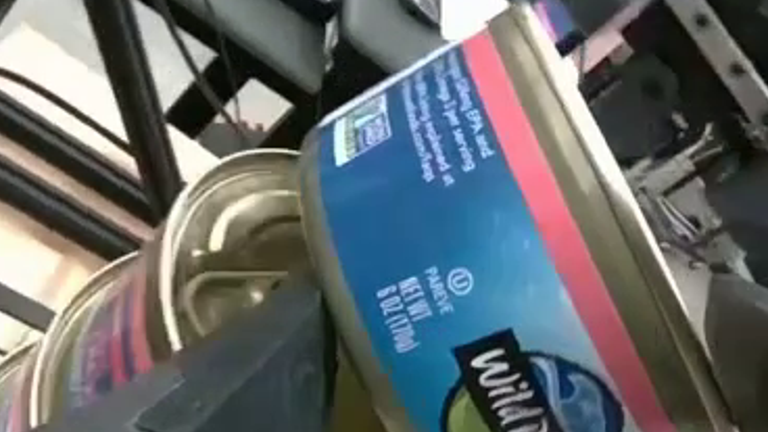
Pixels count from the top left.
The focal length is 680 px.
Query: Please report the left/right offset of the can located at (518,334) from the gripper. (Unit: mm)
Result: Something like 3 mm left.
